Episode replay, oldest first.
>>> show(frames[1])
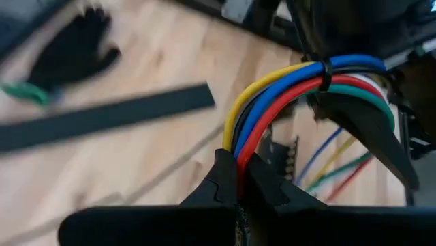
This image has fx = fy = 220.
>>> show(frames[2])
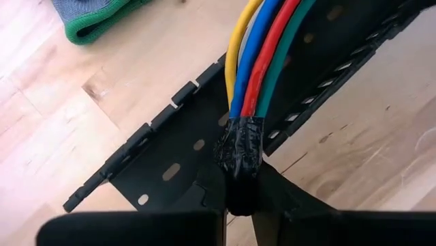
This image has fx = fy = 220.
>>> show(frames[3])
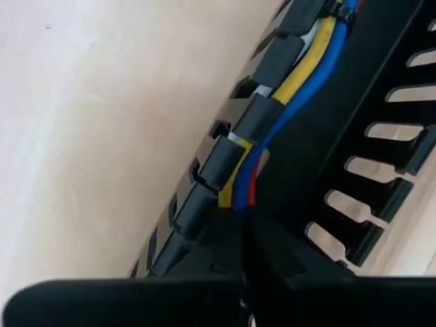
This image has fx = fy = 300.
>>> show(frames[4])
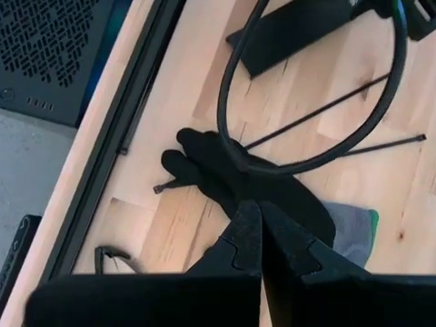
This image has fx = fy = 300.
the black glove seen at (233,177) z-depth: 29.7 cm.
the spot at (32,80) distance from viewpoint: 54.1 cm.
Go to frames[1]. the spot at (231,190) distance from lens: 6.7 cm.
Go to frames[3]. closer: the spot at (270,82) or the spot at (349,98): The spot at (270,82).
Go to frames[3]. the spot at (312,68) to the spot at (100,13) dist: 7.4 cm.
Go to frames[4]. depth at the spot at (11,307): 27.5 cm.
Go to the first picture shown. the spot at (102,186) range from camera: 30.9 cm.
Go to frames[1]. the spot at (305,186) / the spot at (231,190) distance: 34.5 cm.
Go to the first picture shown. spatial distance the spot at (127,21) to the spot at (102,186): 33.3 cm.
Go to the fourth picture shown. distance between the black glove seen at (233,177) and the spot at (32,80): 45.3 cm.
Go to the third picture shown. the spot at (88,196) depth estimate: 11.1 cm.
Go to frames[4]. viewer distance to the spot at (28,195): 105.5 cm.
